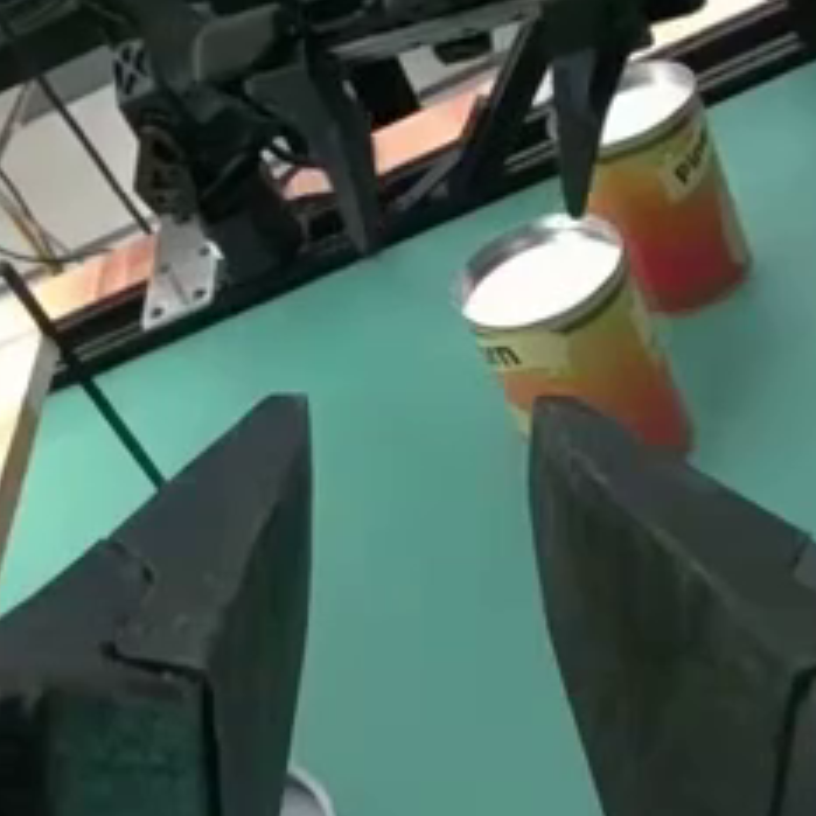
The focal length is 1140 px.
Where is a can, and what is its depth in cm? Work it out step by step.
Location: (544, 288)
Endpoints: (497, 378), (648, 321)
Size in the image = sqrt((648 - 497)**2 + (378 - 321)**2) = 161 px
Physical size ~ 6.0 cm
Distance from the camera = focal length * physical size / size in the image = 1140 * 6.0 / 161 = 42.5 cm
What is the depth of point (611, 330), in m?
0.42
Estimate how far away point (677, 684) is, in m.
0.07
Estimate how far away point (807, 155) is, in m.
0.58
